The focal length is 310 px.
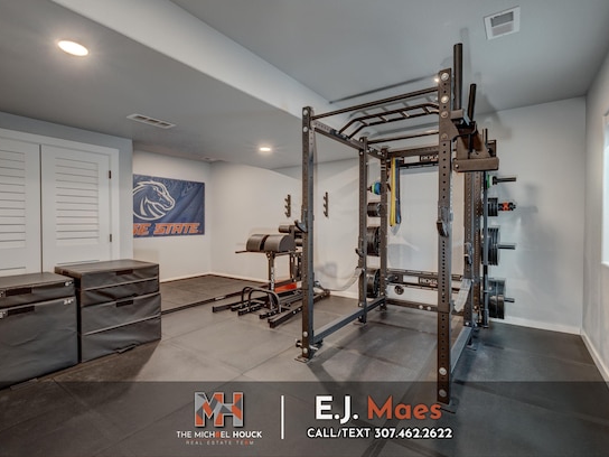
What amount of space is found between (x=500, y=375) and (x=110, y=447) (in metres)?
2.92

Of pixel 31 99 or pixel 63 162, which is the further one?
pixel 63 162

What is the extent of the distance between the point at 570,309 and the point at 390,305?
2.13 m

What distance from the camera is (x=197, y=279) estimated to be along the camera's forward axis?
272 inches

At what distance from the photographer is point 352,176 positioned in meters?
5.24

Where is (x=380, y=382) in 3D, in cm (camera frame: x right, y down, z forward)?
(62, 126, 247)

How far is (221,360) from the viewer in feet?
9.59

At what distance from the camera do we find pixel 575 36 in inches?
92.2

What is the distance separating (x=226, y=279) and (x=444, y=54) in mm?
5825

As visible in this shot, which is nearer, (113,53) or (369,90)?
(113,53)

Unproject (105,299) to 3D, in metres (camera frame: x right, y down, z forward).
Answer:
(-1.92, 0.69, 3.03)

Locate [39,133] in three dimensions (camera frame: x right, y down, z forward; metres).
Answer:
(-2.93, -1.05, 3.50)

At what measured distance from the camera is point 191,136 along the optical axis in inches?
163

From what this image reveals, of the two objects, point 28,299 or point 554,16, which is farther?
point 28,299

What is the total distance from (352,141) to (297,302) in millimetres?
2635

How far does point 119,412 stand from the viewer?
7.08ft

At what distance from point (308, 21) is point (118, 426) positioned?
3.10 metres

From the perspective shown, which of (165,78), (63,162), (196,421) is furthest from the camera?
(63,162)

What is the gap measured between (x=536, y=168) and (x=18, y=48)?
503cm

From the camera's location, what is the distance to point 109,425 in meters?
2.03

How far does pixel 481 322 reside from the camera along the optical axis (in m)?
3.59

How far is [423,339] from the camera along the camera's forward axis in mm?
3341

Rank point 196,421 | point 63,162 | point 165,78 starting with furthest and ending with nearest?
1. point 63,162
2. point 165,78
3. point 196,421
